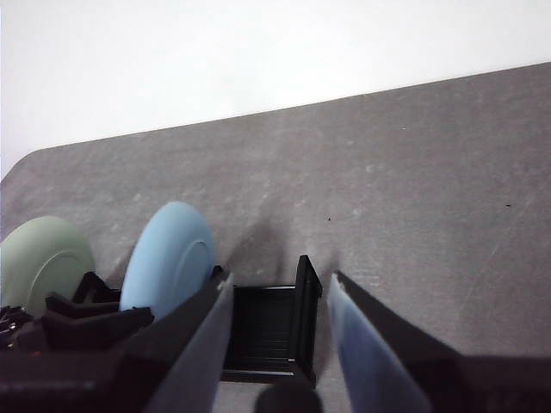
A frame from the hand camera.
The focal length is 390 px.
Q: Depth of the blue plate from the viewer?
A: 0.349m
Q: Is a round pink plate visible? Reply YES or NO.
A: NO
